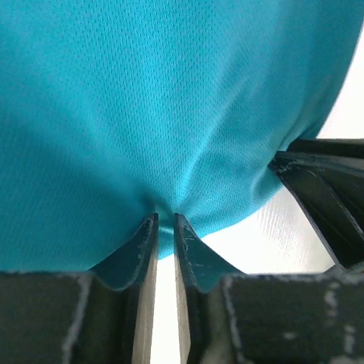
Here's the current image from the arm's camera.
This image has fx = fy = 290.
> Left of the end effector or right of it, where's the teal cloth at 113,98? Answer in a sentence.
To grasp the teal cloth at 113,98, the jaws have to slide left.
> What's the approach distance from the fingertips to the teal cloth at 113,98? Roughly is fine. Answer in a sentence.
Counting only the direction the gripper points, the teal cloth at 113,98 is ahead of the jaw tips by 1 centimeter.
